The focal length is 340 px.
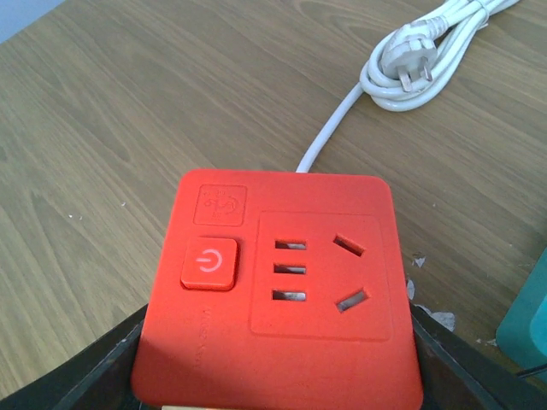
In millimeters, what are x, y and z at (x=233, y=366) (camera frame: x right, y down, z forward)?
(-8, 32, 67)

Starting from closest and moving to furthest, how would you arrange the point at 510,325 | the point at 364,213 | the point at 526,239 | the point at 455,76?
1. the point at 364,213
2. the point at 510,325
3. the point at 526,239
4. the point at 455,76

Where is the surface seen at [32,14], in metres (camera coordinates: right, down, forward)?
(-0.267, -0.211, 0.366)

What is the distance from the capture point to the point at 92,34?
33.3 cm

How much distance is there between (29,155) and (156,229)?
14.5 centimetres

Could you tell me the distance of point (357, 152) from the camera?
0.226 metres

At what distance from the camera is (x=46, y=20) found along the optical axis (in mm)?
357

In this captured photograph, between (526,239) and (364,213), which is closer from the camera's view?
(364,213)

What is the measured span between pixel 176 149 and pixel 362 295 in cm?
20.9

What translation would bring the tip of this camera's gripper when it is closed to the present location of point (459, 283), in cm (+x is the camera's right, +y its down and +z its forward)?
(10.0, 0.9, 8.5)

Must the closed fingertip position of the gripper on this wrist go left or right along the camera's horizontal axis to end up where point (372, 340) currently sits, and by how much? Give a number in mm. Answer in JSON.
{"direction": "right", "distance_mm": 20}

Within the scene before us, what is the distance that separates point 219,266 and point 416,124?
200mm

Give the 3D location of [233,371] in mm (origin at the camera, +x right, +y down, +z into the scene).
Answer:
(-8, 33, 66)

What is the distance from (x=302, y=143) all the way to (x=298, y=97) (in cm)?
4.3

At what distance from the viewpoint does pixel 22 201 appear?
25.5 centimetres

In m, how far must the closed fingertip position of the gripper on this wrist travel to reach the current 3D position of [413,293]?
0.116

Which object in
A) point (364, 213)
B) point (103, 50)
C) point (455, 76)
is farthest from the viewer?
point (103, 50)

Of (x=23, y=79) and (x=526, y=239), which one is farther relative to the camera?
(x=23, y=79)

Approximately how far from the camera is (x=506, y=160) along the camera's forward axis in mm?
207

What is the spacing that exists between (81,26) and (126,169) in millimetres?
204

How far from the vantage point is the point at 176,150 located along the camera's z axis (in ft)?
0.825

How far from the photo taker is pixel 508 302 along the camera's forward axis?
0.173 metres

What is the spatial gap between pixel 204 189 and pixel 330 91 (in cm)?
19.1

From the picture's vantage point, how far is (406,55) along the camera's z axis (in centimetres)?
21.2

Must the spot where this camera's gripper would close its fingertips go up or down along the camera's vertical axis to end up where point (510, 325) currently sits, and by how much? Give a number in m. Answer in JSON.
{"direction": "down", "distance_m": 0.024}

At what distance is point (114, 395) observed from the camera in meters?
0.066

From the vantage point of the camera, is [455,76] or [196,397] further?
[455,76]
